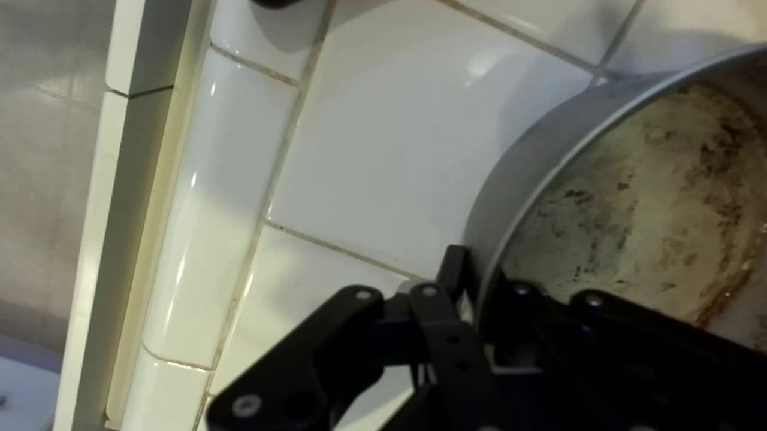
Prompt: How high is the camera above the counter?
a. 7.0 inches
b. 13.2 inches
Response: a

